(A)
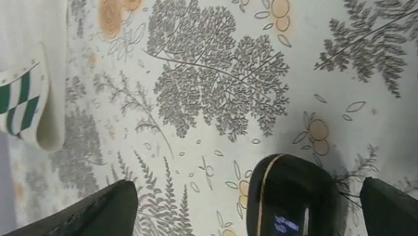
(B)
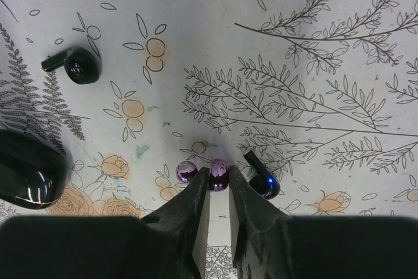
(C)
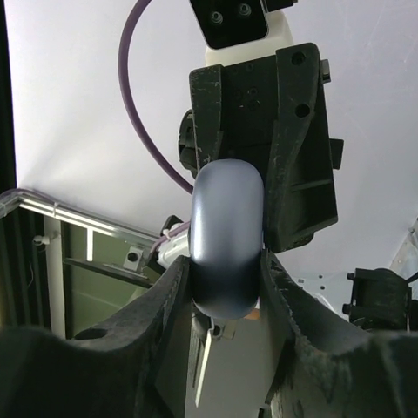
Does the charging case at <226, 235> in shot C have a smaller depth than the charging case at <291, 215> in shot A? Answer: Yes.
